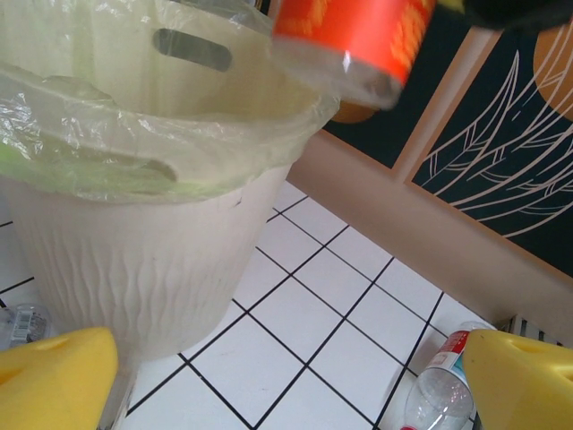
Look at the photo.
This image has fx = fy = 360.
- Estimate the extra distance from the camera to pixel (425, 403) compared with pixel (88, 165).
- Depth difference is 223 millimeters.
- Which is more close to camera, the bag liner at (133, 133) or pixel (198, 83)?
- The bag liner at (133, 133) is nearer the lens.
- Pixel (294, 63) or pixel (476, 172), which one's closer?
- Pixel (294, 63), it seems.
- Looking at this photo, is pixel (523, 348) or pixel (132, 195) farther from where the picture was taken?
- Pixel (132, 195) is the farther one.
- Estimate how far the bag liner at (133, 133) lies from pixel (476, 172) in the physical scene.
- About 555 millimeters apart.
- How far off is pixel (88, 165) from pixel (294, 63)?
- Roughly 121 millimeters.
